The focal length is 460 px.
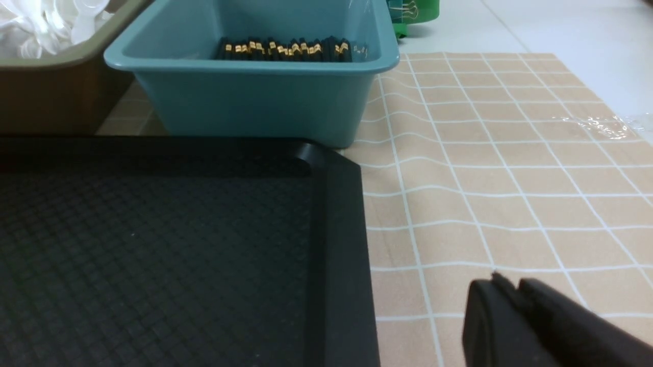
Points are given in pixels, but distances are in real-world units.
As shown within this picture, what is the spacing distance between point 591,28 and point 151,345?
0.73 metres

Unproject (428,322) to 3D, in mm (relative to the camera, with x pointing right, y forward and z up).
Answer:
(55, 278, -78)

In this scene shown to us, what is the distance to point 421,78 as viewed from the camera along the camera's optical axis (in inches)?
21.34

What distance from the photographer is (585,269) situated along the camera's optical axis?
1.036 ft

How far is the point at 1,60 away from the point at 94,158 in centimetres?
9.6

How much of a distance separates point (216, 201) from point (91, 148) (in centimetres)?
13.1

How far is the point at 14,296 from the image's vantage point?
281 mm

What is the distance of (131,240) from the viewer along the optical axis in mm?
322

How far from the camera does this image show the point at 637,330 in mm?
278

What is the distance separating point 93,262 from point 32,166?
0.457ft

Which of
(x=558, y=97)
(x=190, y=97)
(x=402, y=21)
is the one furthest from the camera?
(x=402, y=21)

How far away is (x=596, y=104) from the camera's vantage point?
0.50 meters

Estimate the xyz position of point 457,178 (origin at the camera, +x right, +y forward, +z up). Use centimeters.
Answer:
(10.3, 39.3, 1.2)

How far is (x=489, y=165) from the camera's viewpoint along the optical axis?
16.06 inches

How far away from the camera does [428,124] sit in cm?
46.0

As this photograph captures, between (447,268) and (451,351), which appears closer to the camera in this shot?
(451,351)

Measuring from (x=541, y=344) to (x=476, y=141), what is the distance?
1.199ft

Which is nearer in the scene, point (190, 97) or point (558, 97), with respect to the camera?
point (190, 97)

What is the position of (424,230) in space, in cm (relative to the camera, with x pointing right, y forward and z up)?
(6.5, 34.0, -2.8)

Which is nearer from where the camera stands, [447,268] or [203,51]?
[447,268]

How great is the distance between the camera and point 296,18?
0.59 m

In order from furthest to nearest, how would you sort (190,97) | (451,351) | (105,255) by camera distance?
(190,97), (105,255), (451,351)

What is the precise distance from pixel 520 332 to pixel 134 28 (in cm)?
41.1
